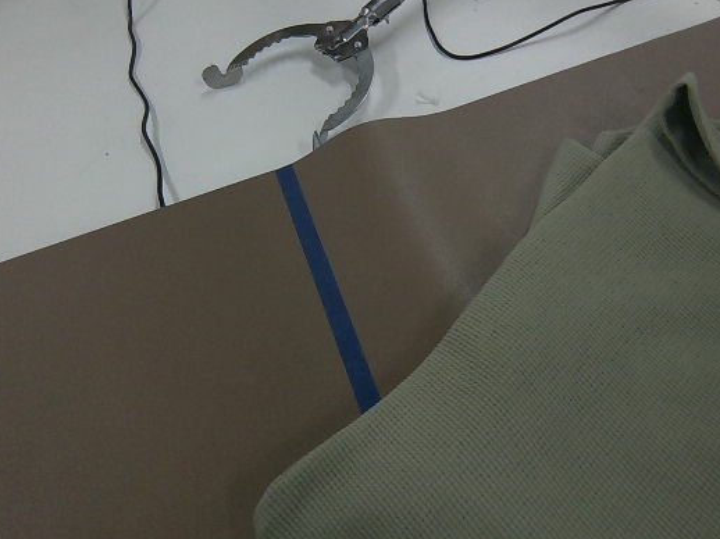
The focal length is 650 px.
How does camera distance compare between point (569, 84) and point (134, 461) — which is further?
point (569, 84)

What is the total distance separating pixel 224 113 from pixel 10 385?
31.0cm

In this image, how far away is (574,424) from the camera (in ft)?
0.86

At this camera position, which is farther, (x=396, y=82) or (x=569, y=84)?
(x=396, y=82)

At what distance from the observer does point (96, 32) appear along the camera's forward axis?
65.1cm

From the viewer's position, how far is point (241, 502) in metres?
0.27

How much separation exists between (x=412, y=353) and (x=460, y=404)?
0.03 m

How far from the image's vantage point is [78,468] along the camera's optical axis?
0.29 meters

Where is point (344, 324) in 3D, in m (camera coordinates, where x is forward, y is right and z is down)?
(0.305, -0.007, 0.026)

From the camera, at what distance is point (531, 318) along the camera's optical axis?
0.29m

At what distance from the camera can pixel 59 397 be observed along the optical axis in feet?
1.01

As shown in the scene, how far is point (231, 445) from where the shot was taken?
0.28m

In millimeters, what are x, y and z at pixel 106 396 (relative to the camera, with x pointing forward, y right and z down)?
(304, -117, 59)

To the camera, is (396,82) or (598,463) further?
(396,82)

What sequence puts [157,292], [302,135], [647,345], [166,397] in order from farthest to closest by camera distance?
[302,135] > [157,292] > [166,397] > [647,345]

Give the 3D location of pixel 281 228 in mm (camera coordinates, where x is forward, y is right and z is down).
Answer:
(343, -41, -22)

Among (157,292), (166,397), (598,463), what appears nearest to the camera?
(598,463)

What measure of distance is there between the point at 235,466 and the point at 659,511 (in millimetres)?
169

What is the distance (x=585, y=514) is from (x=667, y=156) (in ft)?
0.63

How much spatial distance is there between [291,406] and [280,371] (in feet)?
0.06

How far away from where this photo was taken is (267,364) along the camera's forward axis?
30.0 centimetres

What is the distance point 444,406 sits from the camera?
0.28 meters

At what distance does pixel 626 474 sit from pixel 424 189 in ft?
0.56
